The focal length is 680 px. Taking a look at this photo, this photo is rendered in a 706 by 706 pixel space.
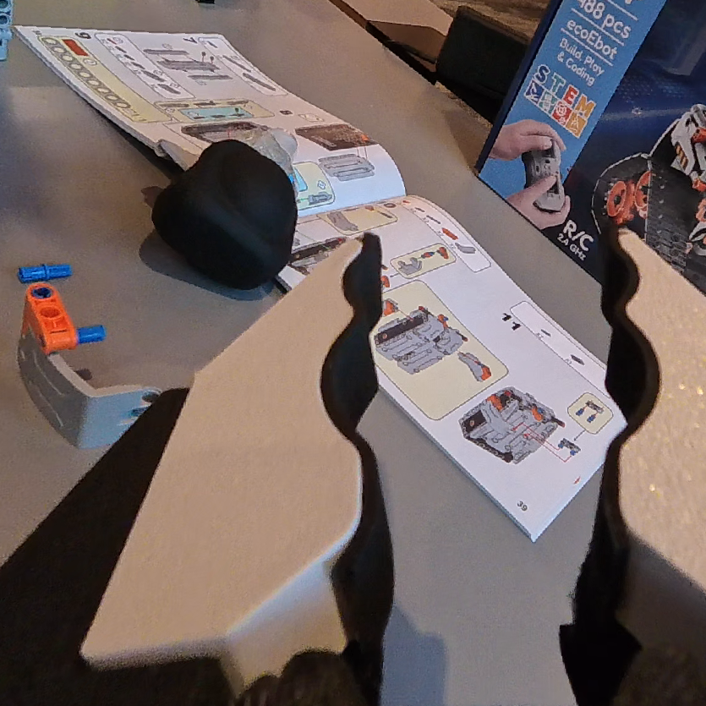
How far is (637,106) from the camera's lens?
34.7 cm

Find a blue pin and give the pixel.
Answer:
(45, 271)

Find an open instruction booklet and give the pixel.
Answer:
[303, 185]

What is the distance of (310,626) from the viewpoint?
74mm

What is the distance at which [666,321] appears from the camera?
0.315 feet

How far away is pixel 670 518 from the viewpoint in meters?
0.07
